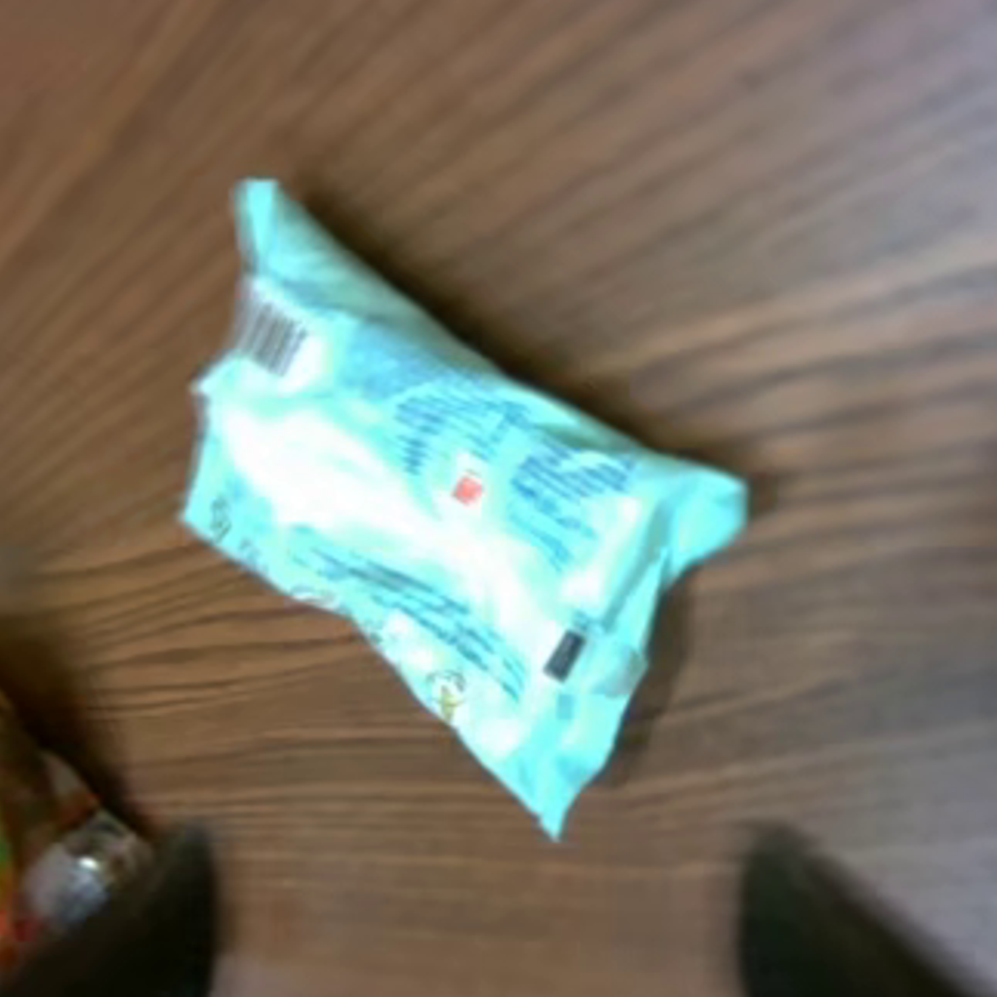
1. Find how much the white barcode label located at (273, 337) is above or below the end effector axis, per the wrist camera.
Up: 0.7 inches
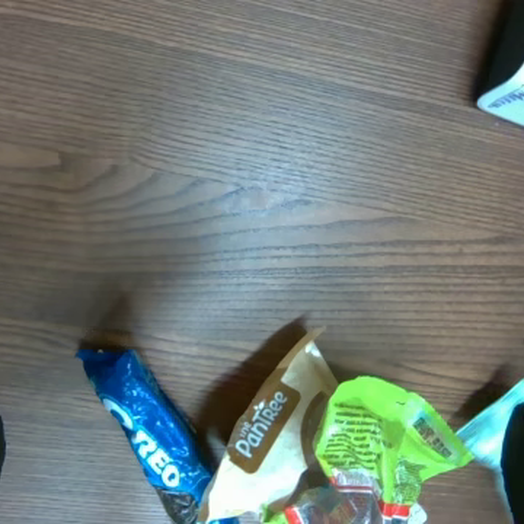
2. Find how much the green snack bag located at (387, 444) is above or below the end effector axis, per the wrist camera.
Down: 6.7 inches
